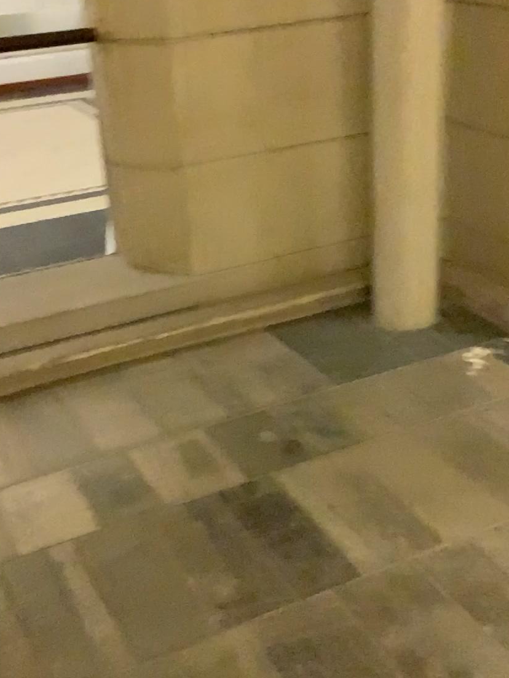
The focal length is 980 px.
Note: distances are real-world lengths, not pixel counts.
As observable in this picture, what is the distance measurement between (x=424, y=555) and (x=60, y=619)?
2.56 ft

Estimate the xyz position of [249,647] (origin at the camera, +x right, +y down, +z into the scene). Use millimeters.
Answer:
(-10, 597, 1931)

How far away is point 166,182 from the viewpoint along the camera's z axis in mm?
3285

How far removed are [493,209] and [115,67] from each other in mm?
1448

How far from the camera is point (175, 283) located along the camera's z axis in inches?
133

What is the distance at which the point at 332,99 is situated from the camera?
3.39 metres

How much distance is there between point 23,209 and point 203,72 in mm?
1713

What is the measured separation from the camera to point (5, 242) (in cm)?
423

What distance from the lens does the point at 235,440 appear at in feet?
8.67

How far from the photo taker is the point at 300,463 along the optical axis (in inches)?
99.0

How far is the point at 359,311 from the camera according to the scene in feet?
11.1

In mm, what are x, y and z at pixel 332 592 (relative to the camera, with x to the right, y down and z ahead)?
(162, 525, 2061)

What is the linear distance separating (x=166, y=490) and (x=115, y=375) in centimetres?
67

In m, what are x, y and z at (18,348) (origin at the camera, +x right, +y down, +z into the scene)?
(-0.73, 0.03, 3.06)

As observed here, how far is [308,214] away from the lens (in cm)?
351

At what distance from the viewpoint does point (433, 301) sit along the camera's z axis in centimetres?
340
